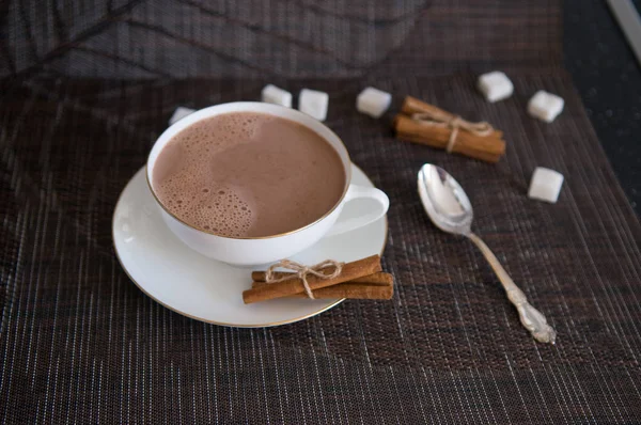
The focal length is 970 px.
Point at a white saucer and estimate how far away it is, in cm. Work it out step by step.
Position in the image: (217, 278)
Endpoints: (119, 258), (379, 252)
Apparent size = √((379 − 119)² + (258 − 252)²) = 260 px
Real size ≈ 13.8 cm
Distance from the camera = focal length × real size ÷ apparent size = 970 × 13.8 ÷ 260 = 51.5 cm
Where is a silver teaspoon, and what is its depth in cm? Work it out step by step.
Position in the image: (459, 223)
Endpoints: (421, 168), (551, 343)
Apparent size = √((551 − 421)² + (343 − 168)²) = 218 px
Real size ≈ 12.8 cm
Distance from the camera = focal length × real size ÷ apparent size = 970 × 12.8 ÷ 218 = 57.0 cm
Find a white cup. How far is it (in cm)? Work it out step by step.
Position in the image: (268, 242)
Endpoints: (149, 185), (386, 210)
Apparent size = √((386 − 149)² + (210 − 185)²) = 238 px
Real size ≈ 12.0 cm
Distance from the camera = focal length × real size ÷ apparent size = 970 × 12.0 ÷ 238 = 48.9 cm
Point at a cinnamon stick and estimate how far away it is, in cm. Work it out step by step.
Position in the image: (353, 288)
Endpoints: (252, 286), (393, 286)
Apparent size = 393 − 252 = 141 px
Real size ≈ 7.3 cm
Distance from the camera = focal length × real size ÷ apparent size = 970 × 7.3 ÷ 141 = 50.2 cm
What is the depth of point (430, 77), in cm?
68.0
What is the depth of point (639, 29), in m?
0.743
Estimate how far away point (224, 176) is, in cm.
51.5
